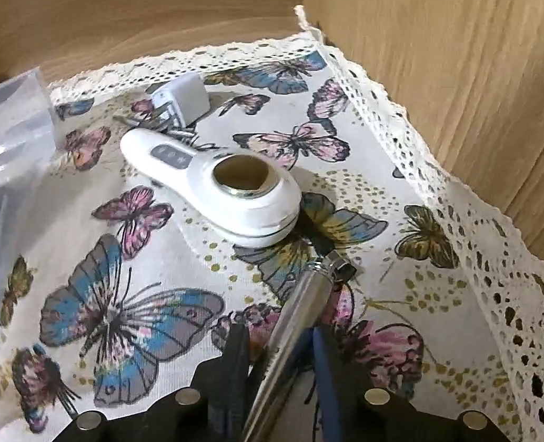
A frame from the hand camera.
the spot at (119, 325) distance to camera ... 5.2 inches
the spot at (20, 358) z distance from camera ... 4.6 inches
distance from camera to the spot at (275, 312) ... 5.4 inches
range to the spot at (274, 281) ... 5.8 inches
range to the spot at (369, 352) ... 4.4 inches
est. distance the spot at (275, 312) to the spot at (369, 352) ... 1.7 inches
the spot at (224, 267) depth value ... 6.0 inches
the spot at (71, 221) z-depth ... 7.1 inches
